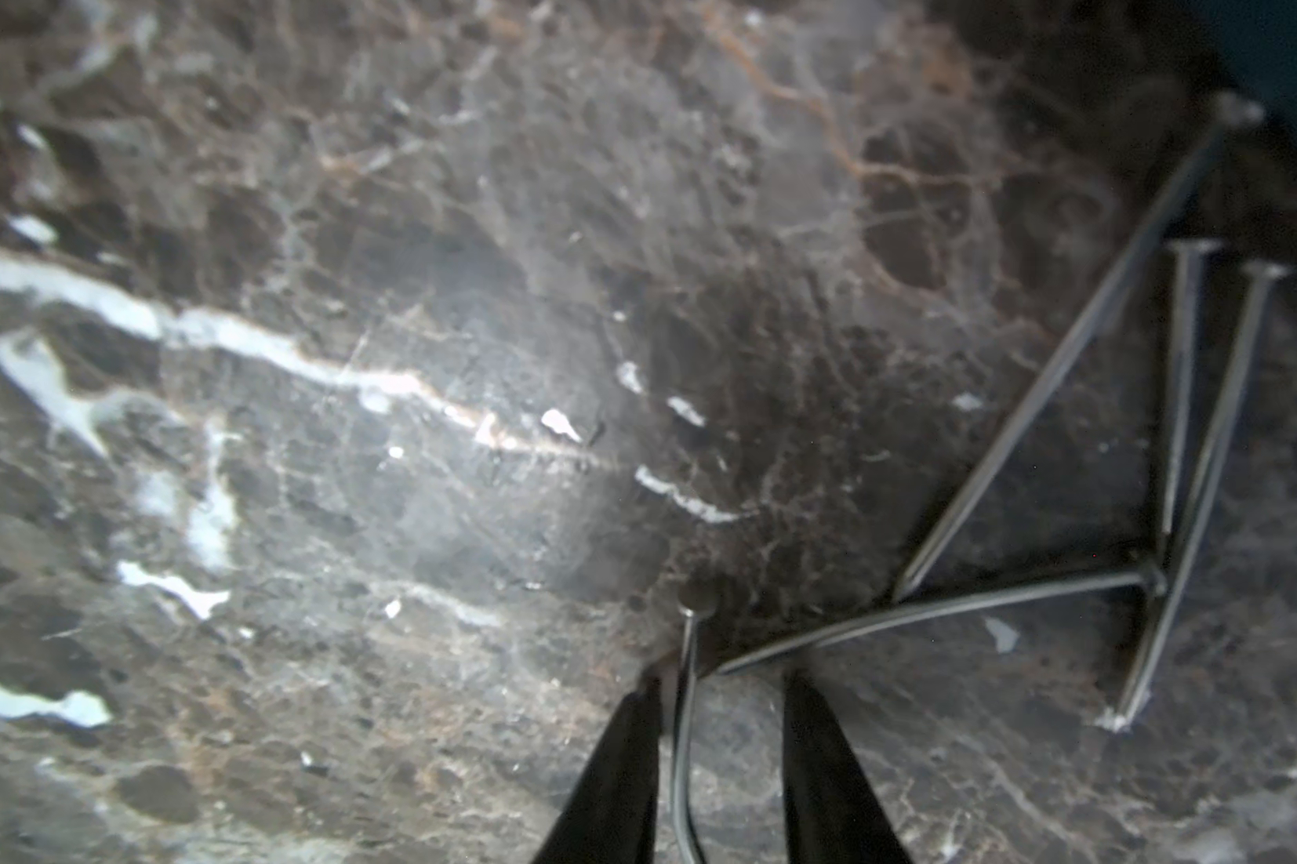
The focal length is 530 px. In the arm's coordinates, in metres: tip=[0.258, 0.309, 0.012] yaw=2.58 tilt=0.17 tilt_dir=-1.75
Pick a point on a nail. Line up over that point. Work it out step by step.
Nail: pixel (1262, 270)
Spot straight below the gripper: (718, 703)
Error right in the image ≈ 0.072 m
Error up in the image ≈ 0.073 m
Image right, in the arm's axes = (cos(yaw), sin(yaw)) = (cos(2.58), sin(2.58)) = (-0.846, 0.533)
Image up, in the arm's axes = (-sin(yaw), cos(yaw)) = (-0.533, -0.846)
Move = error right * image right + error up * image up = 0.072 * (-0.846, 0.533) + 0.073 * (-0.533, -0.846) = (-0.100, -0.023) m
New position = tip + move = (0.258, 0.309) + (-0.100, -0.023) = (0.158, 0.286) m
Distance to move = sqrt((-0.100)^2 + (-0.023)^2) = 0.103 m
Lined up already (within 0.02 m)? 0.103 >= 0.02, so no
